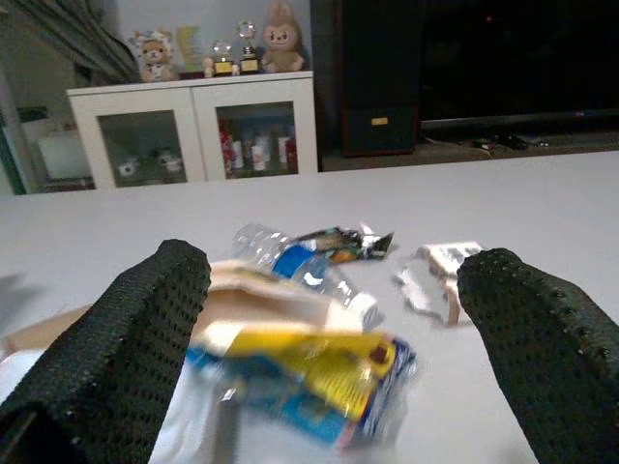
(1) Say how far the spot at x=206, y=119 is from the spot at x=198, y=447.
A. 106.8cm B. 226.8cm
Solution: A. 106.8cm
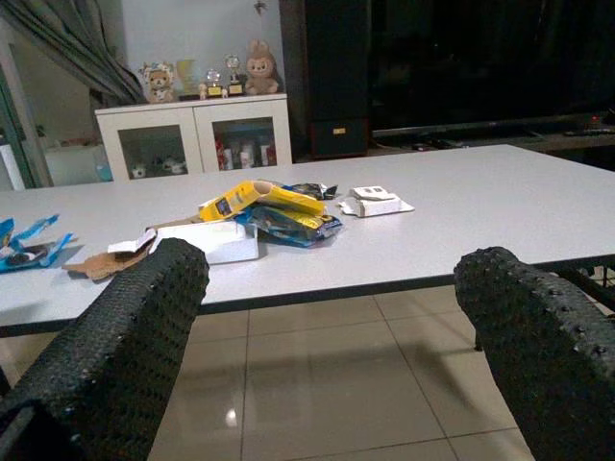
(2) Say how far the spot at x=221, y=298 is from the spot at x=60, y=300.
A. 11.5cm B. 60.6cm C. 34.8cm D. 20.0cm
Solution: D. 20.0cm
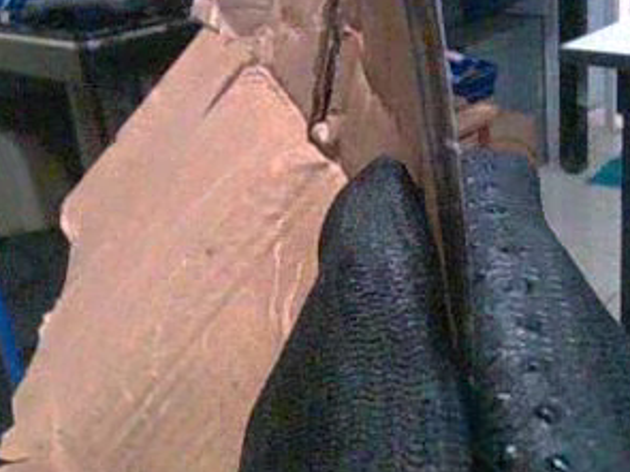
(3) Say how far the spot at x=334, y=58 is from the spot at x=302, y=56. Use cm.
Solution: 1.5cm
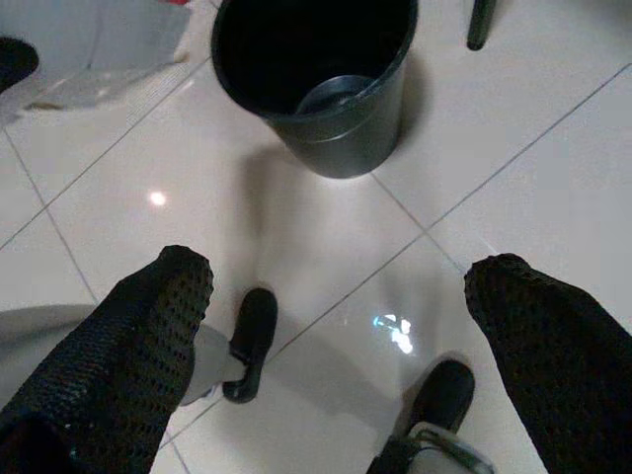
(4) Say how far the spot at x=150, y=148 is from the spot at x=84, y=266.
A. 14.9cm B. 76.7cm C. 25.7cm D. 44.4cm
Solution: C. 25.7cm
